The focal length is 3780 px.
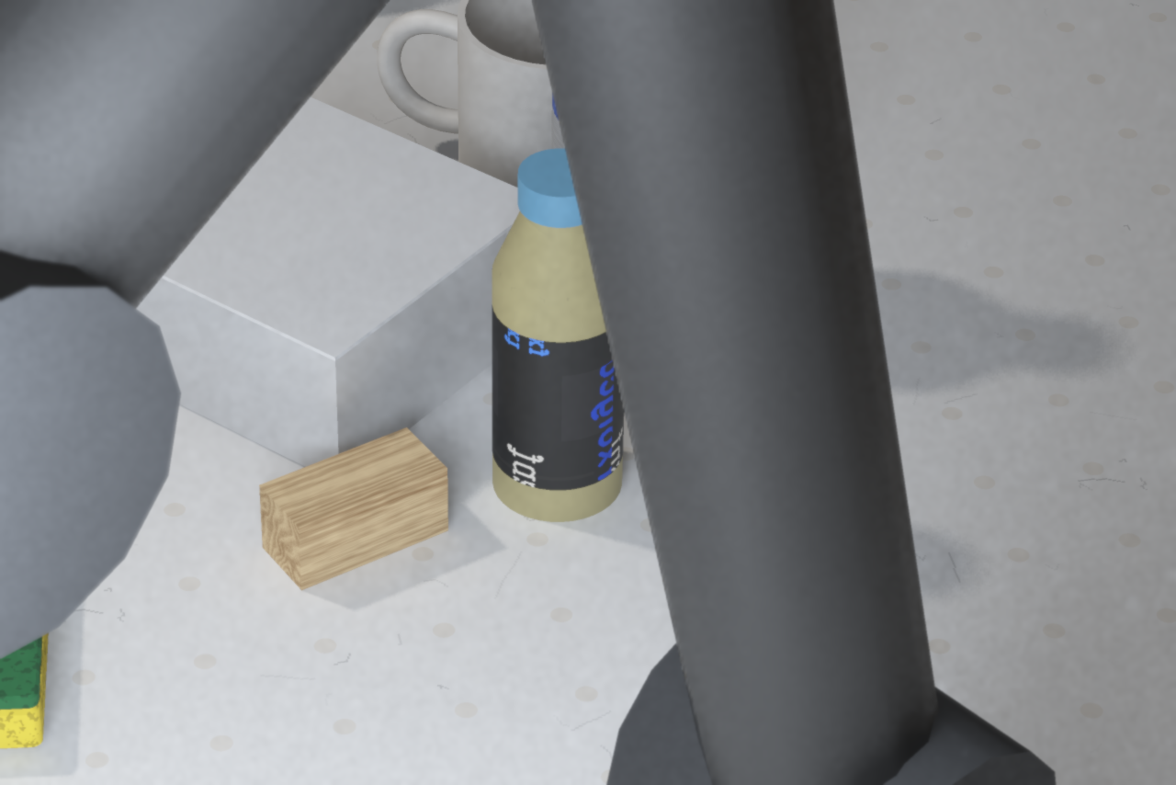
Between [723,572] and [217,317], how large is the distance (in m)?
0.52

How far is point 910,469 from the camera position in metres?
1.41

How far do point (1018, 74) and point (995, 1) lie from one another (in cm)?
6.0

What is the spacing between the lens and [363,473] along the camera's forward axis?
135.6cm

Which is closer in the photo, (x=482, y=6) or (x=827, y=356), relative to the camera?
(x=827, y=356)

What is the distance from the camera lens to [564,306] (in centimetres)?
132.2

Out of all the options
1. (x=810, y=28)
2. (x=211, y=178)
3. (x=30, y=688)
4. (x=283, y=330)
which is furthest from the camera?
(x=283, y=330)

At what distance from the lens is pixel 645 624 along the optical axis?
1.34m

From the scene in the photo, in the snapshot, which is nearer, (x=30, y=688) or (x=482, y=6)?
(x=30, y=688)

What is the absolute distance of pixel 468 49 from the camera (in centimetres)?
149.7

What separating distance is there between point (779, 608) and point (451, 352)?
0.52 m

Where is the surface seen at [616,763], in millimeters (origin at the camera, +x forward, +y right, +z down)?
(1023, 8, 100)

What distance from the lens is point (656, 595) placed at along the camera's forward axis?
135.0 centimetres

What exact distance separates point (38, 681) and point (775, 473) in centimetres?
46.2

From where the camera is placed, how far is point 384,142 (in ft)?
4.83

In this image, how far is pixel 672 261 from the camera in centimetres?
83.1

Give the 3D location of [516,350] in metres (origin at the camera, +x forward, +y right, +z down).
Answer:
(1.340, -0.025, -0.015)
